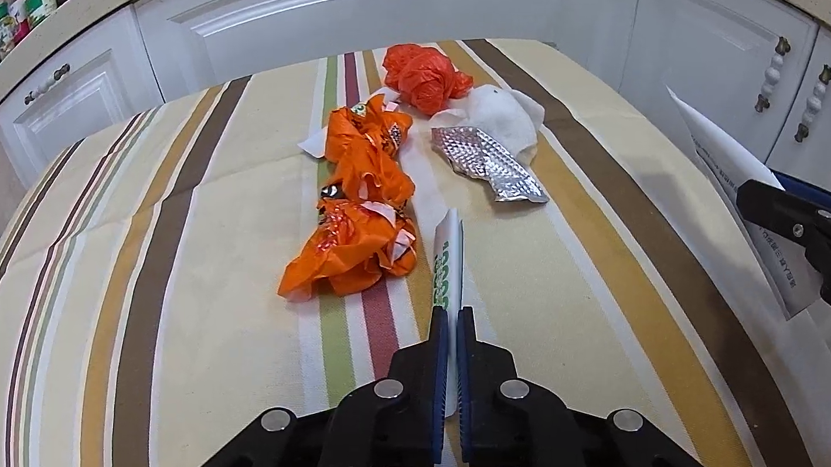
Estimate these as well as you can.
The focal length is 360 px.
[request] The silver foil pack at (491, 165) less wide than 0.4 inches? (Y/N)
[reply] N
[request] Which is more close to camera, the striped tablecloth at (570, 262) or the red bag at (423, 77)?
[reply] The striped tablecloth
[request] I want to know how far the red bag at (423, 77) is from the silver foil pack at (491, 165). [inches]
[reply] 3.5 inches
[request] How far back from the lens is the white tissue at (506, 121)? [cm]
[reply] 20.5 centimetres
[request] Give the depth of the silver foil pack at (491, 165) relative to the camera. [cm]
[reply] 19.4 centimetres
